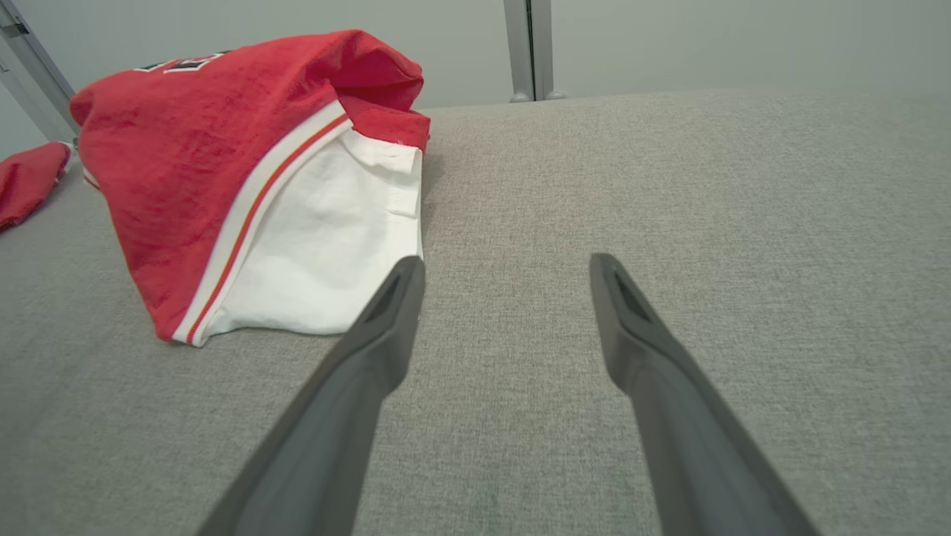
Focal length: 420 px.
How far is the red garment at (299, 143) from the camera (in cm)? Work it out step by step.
Real size ≈ 19.2 cm
Endpoints: (115, 228), (419, 89)
Size in the image = √((419 - 115)² + (228 - 89)²) = 334 px
Depth = focal length × real size / size in the image = 420 × 19.2 / 334 = 24.1 cm
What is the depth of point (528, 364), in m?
0.19
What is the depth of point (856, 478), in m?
0.14
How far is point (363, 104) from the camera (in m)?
0.27
